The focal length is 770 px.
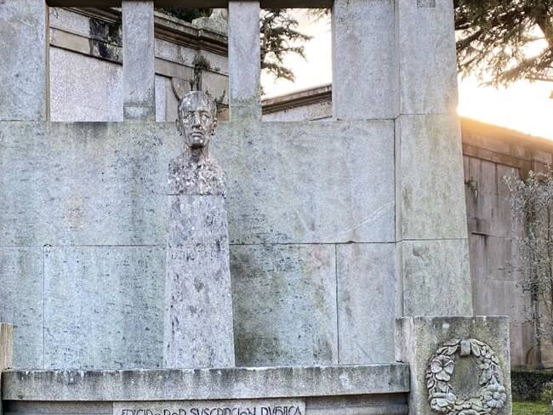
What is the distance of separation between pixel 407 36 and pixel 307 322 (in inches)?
78.3

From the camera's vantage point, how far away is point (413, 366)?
3957 mm

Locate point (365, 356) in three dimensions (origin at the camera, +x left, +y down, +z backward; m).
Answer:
(-0.58, 0.98, -5.05)

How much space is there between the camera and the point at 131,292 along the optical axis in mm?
4912

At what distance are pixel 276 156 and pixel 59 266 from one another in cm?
160

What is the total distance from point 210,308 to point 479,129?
14248 millimetres

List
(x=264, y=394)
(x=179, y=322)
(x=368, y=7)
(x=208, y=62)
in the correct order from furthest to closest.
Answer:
(x=208, y=62) → (x=368, y=7) → (x=179, y=322) → (x=264, y=394)

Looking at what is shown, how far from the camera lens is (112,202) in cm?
499

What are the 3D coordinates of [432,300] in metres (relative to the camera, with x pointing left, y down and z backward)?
(-0.99, 0.60, -4.97)

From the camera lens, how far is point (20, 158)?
4.95 meters

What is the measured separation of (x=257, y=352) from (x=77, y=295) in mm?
1220

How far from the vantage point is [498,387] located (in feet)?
12.9

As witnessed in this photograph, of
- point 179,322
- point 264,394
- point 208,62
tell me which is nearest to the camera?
point 264,394

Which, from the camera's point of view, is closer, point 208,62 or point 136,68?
point 136,68

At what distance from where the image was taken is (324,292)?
16.7ft

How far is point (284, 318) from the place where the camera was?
16.5 ft

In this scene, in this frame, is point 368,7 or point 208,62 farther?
point 208,62

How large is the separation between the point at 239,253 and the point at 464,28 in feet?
38.2

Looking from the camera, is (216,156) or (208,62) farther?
(208,62)

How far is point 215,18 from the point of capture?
49.7ft

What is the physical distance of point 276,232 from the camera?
16.8 feet

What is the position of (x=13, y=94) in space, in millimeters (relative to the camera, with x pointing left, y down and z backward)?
(1721, -731, -5020)

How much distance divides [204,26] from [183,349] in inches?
409
